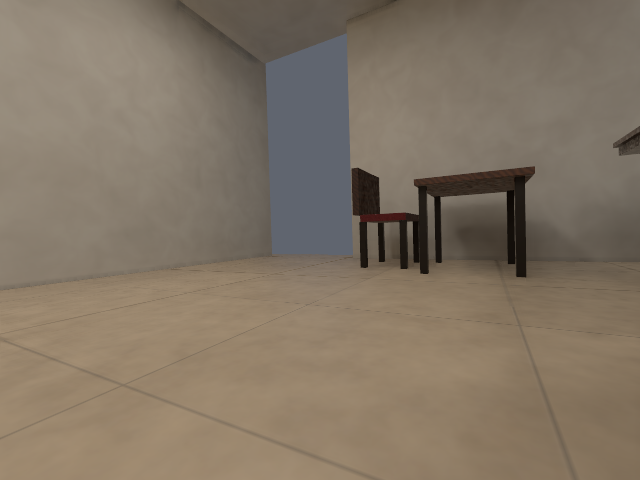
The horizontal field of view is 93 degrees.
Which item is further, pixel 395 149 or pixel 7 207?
pixel 395 149

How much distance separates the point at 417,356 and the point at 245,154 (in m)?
4.426

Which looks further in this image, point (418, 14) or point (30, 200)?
point (418, 14)

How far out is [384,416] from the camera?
591mm

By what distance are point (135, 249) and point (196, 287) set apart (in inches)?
59.31

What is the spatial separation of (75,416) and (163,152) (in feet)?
11.308

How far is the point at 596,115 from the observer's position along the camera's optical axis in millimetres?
2913

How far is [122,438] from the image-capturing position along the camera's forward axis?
1.803 ft

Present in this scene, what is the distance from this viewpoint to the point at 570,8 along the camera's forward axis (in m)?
2.977

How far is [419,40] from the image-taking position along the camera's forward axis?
3655 millimetres

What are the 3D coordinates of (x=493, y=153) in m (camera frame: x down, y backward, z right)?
(-0.950, -3.330, 1.905)

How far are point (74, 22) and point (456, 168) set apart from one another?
159.50 inches

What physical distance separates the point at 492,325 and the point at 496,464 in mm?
756

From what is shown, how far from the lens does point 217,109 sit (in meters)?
4.227

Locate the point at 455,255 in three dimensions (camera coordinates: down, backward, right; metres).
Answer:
(0.181, -3.547, 1.585)

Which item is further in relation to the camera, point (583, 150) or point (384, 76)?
point (384, 76)

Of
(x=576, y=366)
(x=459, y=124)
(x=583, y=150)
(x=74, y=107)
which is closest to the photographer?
(x=576, y=366)

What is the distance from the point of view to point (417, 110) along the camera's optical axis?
3.694 meters

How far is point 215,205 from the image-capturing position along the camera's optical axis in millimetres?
4167

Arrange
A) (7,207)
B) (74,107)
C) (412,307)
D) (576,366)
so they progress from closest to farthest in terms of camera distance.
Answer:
(576,366), (412,307), (7,207), (74,107)

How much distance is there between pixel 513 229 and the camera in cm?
294.4

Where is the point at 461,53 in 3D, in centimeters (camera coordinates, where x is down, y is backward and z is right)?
(-211.9, -344.5, 160.8)

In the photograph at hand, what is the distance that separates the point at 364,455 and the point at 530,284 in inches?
73.93
